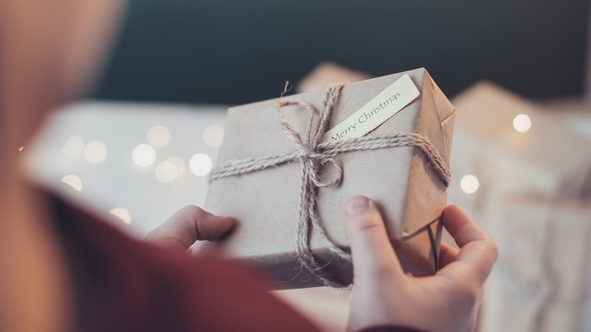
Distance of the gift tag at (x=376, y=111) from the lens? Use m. approx. 0.483 meters
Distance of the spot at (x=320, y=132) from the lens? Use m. approx. 0.496 meters
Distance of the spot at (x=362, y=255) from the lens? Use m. approx. 0.430 meters
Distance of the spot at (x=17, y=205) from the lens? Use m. approx. 0.326 meters
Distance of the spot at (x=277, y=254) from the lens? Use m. approx. 0.488 meters
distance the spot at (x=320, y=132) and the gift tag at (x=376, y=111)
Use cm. approx. 4.1 centimeters
